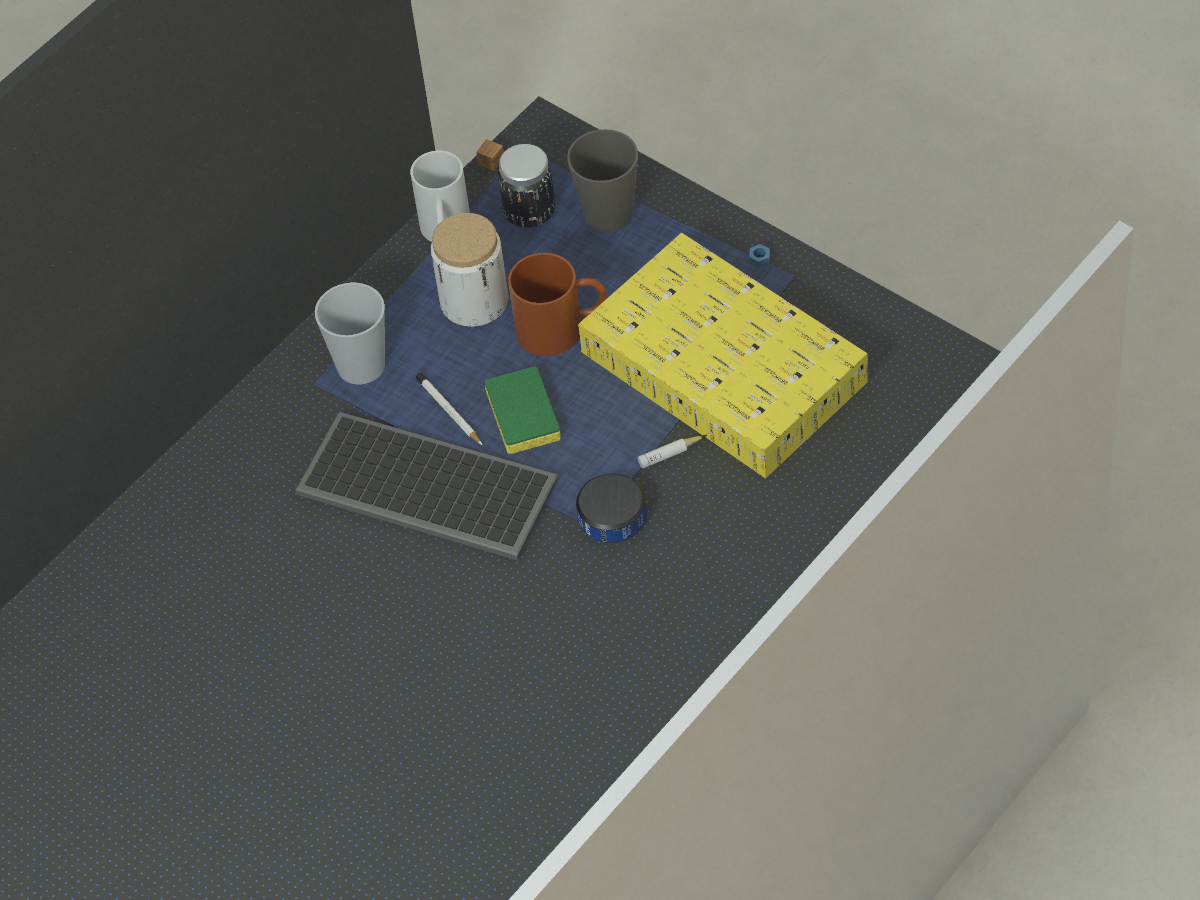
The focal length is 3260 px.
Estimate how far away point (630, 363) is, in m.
4.089
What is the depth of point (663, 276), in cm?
415.7
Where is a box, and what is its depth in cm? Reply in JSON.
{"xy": [724, 354], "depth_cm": 407.5}
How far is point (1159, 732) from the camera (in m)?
4.595
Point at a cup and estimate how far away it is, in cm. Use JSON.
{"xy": [354, 330], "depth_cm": 417.4}
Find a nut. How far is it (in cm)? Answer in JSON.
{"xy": [759, 251], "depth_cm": 424.0}
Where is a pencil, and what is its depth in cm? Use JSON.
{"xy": [447, 407], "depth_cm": 411.9}
